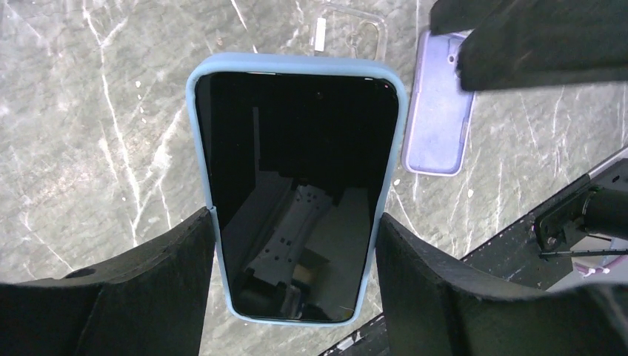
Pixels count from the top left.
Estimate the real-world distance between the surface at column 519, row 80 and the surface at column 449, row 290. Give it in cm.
Approx. 4.9 centimetres.
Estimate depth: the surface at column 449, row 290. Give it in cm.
Approx. 6.9 centimetres.
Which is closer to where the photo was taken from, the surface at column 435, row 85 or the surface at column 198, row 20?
The surface at column 198, row 20.
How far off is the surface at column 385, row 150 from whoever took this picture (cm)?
Approx. 11.4 centimetres.
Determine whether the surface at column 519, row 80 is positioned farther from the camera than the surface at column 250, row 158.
No.
